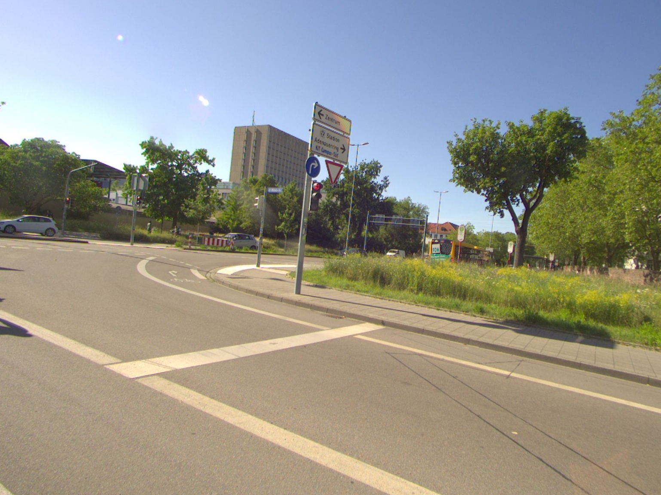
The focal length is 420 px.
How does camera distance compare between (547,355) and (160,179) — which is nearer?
(547,355)

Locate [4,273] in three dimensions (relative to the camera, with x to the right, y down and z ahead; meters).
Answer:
(-7.62, 0.60, 10.25)

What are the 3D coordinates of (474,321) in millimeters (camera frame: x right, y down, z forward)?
(3641, 1810, 10558)

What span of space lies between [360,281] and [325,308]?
4.72 meters

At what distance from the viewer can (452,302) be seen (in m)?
12.1

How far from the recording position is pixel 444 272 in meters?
14.8

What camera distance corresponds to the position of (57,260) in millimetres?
14158

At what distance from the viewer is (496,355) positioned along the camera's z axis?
786 centimetres

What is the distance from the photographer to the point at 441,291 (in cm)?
1367

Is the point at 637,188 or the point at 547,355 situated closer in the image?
the point at 547,355

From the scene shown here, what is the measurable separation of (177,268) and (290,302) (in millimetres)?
7133

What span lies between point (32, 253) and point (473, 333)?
15.0 m

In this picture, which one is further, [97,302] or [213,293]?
[213,293]

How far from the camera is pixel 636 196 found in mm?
32896

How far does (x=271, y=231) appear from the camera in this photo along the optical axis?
70668 millimetres

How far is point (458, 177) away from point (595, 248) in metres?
43.5

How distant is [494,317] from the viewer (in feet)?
36.6

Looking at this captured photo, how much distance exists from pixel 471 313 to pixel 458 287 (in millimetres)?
2002

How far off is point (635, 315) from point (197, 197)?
137 ft

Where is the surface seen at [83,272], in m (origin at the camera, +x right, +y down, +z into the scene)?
(-6.99, 0.69, 12.32)

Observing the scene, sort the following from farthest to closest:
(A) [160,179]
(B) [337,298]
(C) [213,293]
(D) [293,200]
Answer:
1. (D) [293,200]
2. (A) [160,179]
3. (B) [337,298]
4. (C) [213,293]

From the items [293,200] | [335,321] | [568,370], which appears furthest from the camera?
[293,200]

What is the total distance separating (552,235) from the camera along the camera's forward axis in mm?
52621
